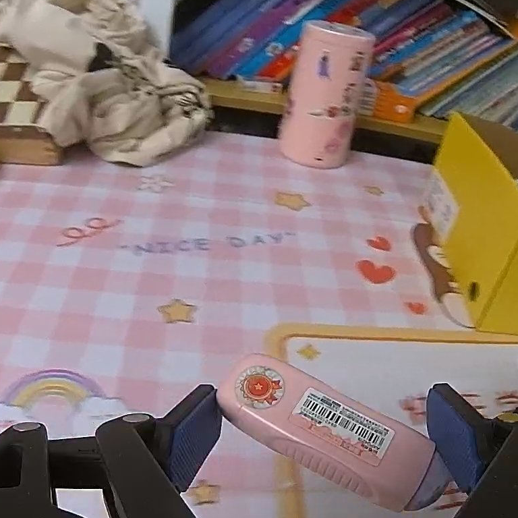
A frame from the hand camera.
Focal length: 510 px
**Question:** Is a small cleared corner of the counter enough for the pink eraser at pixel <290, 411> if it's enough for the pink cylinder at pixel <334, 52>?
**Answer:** yes

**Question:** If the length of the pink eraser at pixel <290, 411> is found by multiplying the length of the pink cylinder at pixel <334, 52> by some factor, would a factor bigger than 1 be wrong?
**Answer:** yes

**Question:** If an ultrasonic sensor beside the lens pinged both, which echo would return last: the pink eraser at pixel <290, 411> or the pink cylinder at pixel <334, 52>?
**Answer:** the pink cylinder

